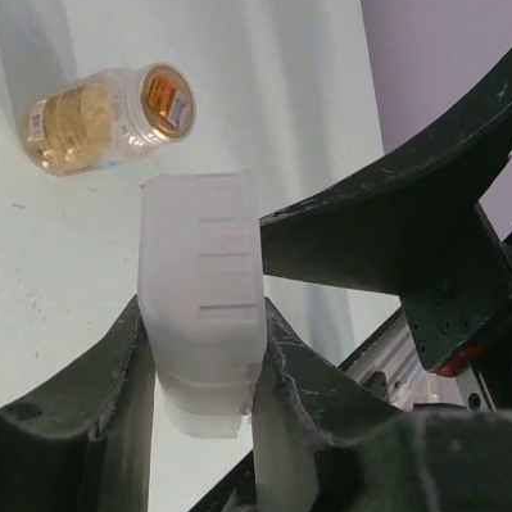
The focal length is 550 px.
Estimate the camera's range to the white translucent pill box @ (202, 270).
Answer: 10.7 cm
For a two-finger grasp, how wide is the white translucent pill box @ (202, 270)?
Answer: 2.4 cm
